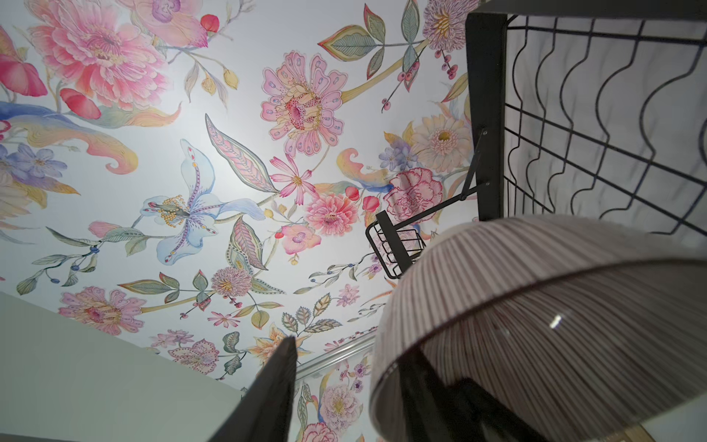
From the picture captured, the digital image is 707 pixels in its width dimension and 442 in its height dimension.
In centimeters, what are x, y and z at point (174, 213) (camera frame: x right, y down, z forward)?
(-31.1, 0.6, 45.4)

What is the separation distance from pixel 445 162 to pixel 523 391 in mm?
454

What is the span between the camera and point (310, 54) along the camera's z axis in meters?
0.363

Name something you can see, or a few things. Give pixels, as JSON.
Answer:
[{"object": "bowl", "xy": [536, 306]}]

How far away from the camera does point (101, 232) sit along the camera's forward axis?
0.442 meters

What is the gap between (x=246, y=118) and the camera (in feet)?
1.285

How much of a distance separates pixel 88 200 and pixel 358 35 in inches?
19.57

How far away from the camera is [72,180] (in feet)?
1.256

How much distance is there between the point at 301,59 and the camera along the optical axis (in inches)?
14.33

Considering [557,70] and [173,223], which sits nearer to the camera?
[557,70]

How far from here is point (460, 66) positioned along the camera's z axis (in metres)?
0.414

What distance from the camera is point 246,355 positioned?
0.768 m

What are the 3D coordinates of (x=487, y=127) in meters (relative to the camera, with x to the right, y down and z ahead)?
(0.208, -0.113, 0.358)

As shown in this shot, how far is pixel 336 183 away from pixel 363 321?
50.8 cm

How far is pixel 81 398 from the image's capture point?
20.43 inches

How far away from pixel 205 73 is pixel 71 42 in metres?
0.143

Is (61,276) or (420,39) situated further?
(61,276)

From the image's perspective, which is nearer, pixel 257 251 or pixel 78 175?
pixel 78 175
